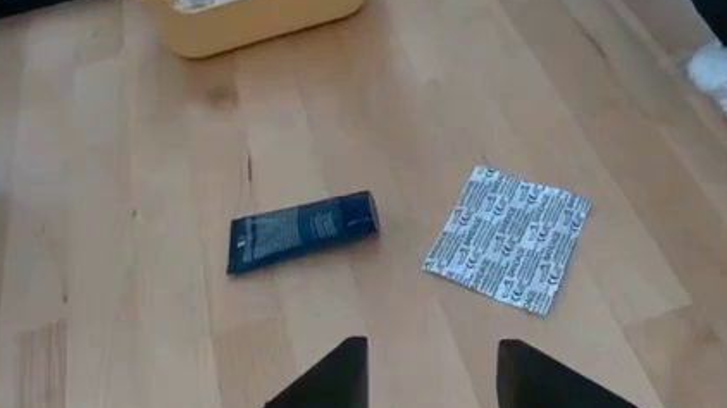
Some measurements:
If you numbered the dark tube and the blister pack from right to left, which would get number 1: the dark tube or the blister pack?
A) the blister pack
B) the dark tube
A
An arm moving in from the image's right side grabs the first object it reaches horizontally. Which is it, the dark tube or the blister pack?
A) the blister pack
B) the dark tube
A
